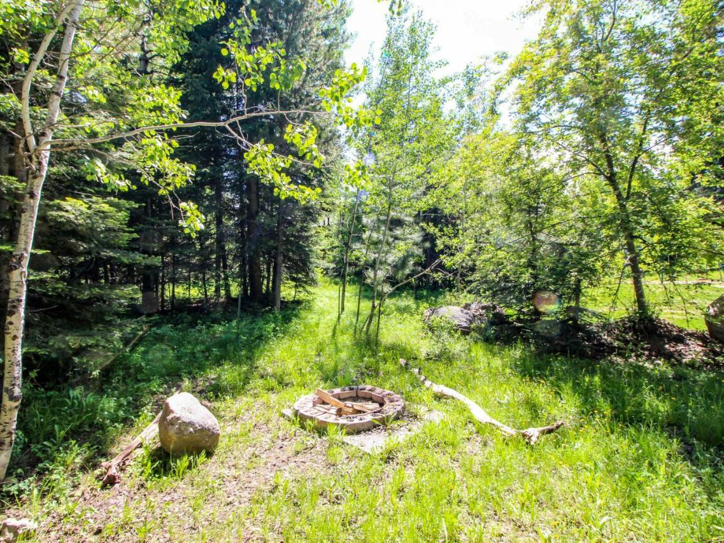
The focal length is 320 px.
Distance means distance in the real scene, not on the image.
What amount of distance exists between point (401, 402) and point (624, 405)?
315 cm

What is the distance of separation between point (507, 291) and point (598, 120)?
166 inches

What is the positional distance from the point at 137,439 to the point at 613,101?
10.0 meters

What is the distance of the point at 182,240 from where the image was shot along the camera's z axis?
10501mm

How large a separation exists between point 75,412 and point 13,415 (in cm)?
149

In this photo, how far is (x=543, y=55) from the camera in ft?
24.6

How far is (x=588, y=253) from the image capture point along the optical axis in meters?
6.81

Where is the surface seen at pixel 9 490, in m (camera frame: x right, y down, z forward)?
(-3.72, 2.31, 3.27)

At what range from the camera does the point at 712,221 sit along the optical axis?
6.49 meters

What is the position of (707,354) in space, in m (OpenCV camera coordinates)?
(7.20, 1.74, 7.02)

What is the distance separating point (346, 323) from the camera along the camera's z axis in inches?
418

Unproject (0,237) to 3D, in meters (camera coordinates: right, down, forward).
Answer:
(-5.00, -0.47, 4.29)

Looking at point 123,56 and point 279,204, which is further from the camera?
point 279,204

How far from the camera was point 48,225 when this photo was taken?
187 inches

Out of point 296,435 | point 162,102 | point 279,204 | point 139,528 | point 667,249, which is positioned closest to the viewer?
point 139,528

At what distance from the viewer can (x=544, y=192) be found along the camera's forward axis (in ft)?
26.1

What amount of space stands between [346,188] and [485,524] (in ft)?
29.0

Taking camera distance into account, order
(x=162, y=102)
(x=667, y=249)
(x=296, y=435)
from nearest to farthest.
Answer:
1. (x=162, y=102)
2. (x=296, y=435)
3. (x=667, y=249)

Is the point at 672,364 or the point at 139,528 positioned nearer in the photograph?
the point at 139,528

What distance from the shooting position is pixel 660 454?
3.48 m

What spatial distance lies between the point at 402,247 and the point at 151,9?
6.65 meters

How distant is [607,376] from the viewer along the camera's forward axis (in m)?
6.01

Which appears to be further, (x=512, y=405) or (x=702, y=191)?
(x=702, y=191)
